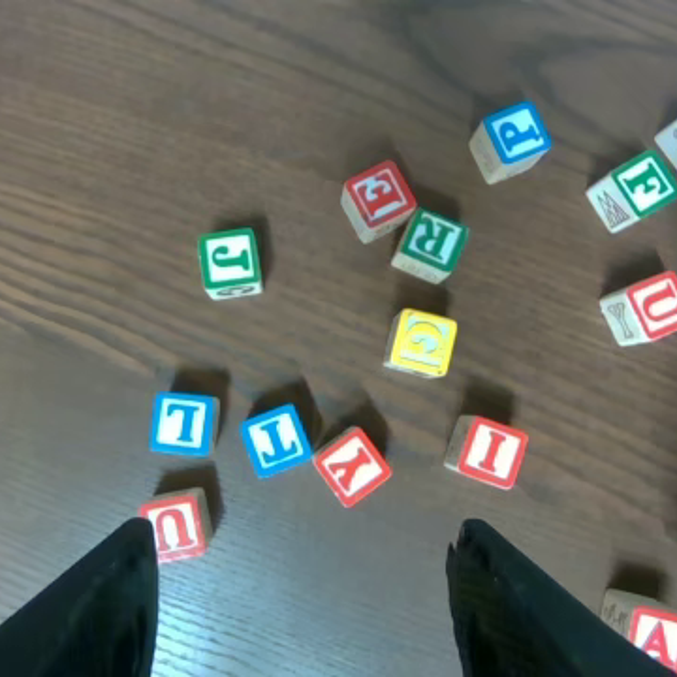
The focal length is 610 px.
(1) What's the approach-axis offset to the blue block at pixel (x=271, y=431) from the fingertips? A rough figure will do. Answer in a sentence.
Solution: The blue block at pixel (x=271, y=431) is 19 cm ahead.
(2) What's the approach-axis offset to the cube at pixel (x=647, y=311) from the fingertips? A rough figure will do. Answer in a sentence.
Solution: The cube at pixel (x=647, y=311) is 23 cm ahead.
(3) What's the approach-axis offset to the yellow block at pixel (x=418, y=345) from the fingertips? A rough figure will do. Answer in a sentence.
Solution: The yellow block at pixel (x=418, y=345) is 22 cm ahead.
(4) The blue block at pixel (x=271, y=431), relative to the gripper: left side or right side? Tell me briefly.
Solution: Confirmed: left.
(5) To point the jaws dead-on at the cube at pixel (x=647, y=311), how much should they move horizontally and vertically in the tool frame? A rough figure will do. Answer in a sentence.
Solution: The alignment correction needed for the cube at pixel (x=647, y=311) in the gripper frame is 19 cm to the right and 6 cm down.
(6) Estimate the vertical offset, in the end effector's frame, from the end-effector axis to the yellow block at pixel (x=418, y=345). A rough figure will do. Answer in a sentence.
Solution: For the arm to point straight at the yellow block at pixel (x=418, y=345), its up/down shift in the gripper frame is 7 cm down.
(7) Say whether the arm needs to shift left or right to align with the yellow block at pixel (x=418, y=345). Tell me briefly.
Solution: right
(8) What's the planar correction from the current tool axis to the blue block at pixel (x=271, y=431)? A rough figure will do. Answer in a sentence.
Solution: The sideways and vertical offset from the gripper's axis to the blue block at pixel (x=271, y=431) is 1 cm to the left and 11 cm down.
